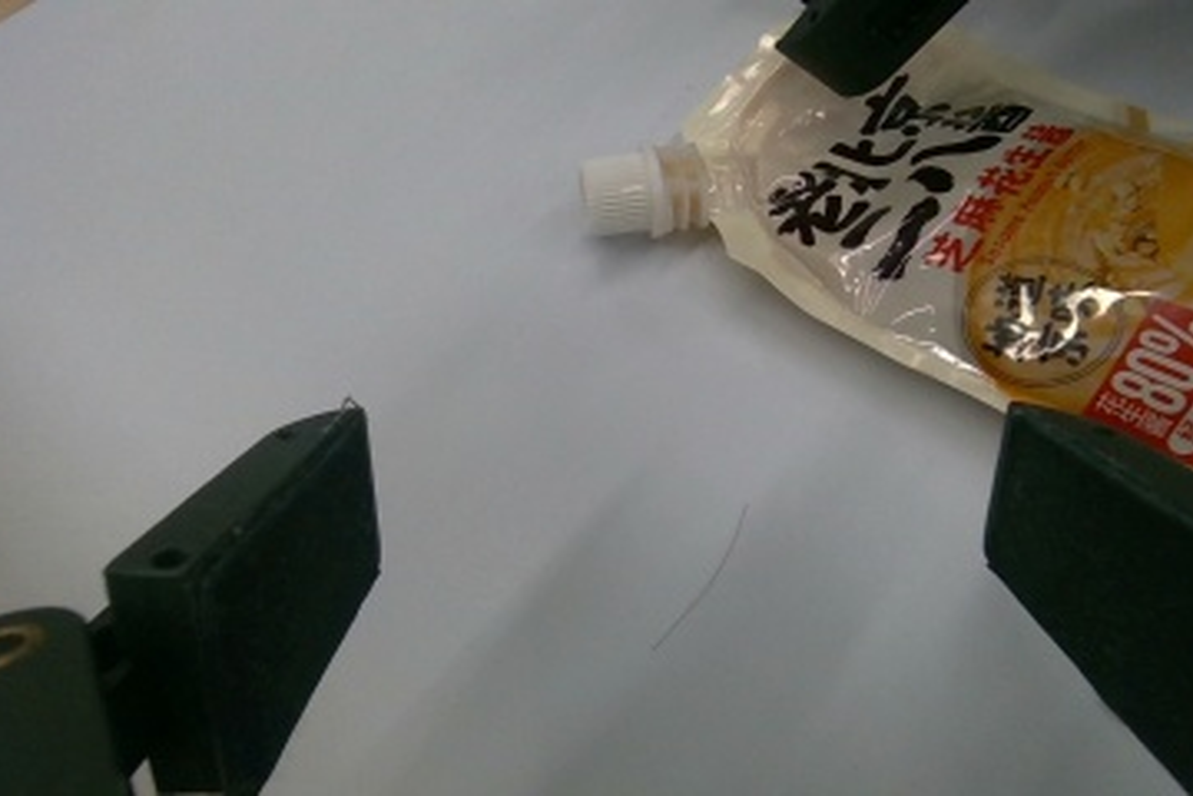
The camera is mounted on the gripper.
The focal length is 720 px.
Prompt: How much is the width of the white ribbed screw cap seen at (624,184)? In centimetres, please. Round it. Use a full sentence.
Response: Edge to edge, the white ribbed screw cap seen at (624,184) spans 2 cm.

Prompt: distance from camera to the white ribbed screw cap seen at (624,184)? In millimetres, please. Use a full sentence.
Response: The distance between the lens and the white ribbed screw cap seen at (624,184) is 158 mm.

